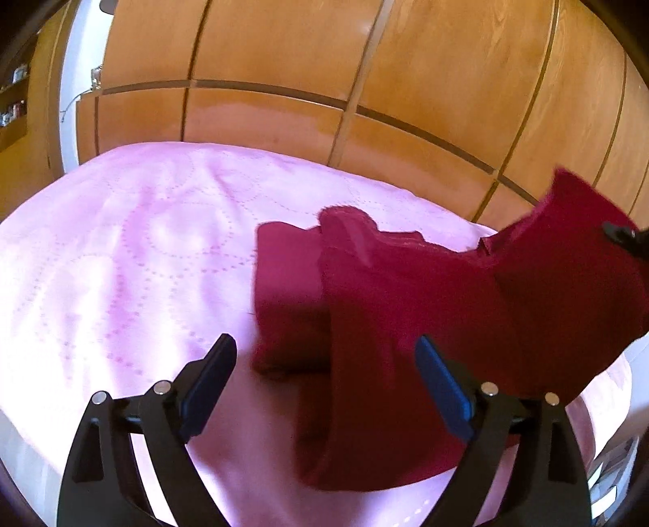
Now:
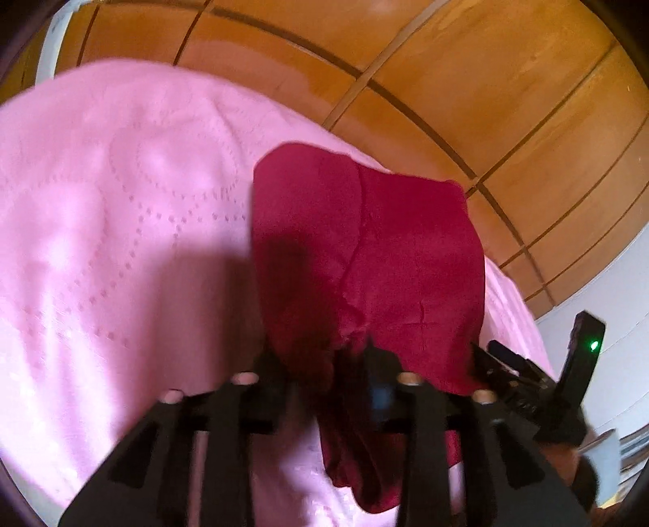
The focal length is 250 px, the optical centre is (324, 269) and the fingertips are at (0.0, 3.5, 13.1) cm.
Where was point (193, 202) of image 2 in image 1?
[188, 261]
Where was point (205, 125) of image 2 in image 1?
[203, 193]
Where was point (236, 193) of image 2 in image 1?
[228, 247]
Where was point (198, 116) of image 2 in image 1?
[197, 186]
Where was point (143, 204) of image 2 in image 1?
[149, 268]
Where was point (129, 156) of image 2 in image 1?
[139, 232]
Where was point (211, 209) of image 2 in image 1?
[201, 265]
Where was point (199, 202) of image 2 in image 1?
[193, 260]
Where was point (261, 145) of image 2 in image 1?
[258, 199]
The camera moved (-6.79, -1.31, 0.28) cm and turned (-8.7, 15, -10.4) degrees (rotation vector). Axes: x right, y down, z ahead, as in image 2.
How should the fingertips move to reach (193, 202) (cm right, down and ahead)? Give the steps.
In image 1: (188, 261)
Lens distortion: noticeable, but triangulation still works here
Corrected for the turn = (188, 261) rotated by (8.7, -15, 10.4) degrees = (90, 179)
Parallax in x = 90 - 193 = -103 px
Pixels from centre = 90 - 324 = -234 px
Depth = (focal length * move right - pixels from centre * move ahead) / parallax = (250 * (-6.79) - (-234) * 0.28) / (-103) = (-1697.5 - (-65.52)) / (-103) = -1631.98 / (-103) = 15.8 cm
Right of the camera: about -9.5 cm
Down from the camera: about -4.8 cm
Offset = (right, down, depth) - fingertips = (-9.5, -4.8, 15.8) - (0.0, 3.5, 13.1) = (-9.5, -8.3, 2.7) cm
Is that point where the fingertips would close? no
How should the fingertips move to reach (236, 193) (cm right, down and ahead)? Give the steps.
In image 1: (228, 247)
Lens distortion: small
Corrected for the turn = (228, 247) rotated by (8.7, -15, 10.4) degrees = (148, 174)
Parallax in x = 148 - 236 = -88 px
Pixels from centre = 148 - 324 = -176 px
Depth = (focal length * move right - pixels from centre * move ahead) / parallax = (250 * (-6.79) - (-176) * 0.28) / (-88) = (-1697.5 - (-49.28)) / (-88) = -1648.22 / (-88) = 18.7 cm
Right of the camera: about -7.1 cm
Down from the camera: about -6.1 cm
Offset = (right, down, depth) - fingertips = (-7.1, -6.1, 18.7) - (0.0, 3.5, 13.1) = (-7.1, -9.6, 5.6) cm
Is that point where the fingertips would close? no
